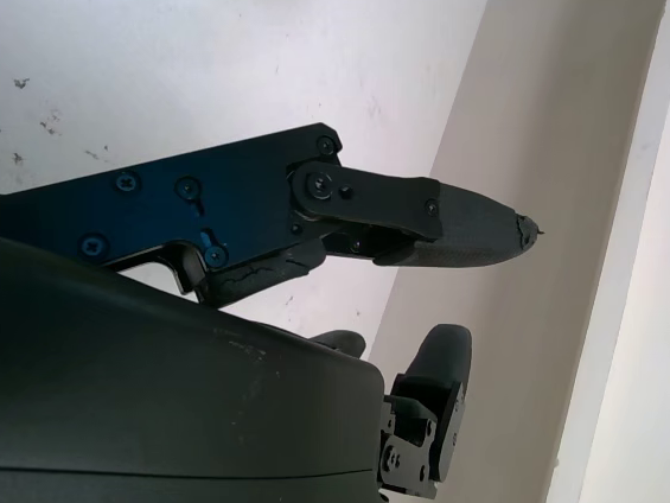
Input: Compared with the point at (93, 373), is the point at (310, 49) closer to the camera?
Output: No
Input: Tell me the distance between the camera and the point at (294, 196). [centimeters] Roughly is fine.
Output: 9 centimeters
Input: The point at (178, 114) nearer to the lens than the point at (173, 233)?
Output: No
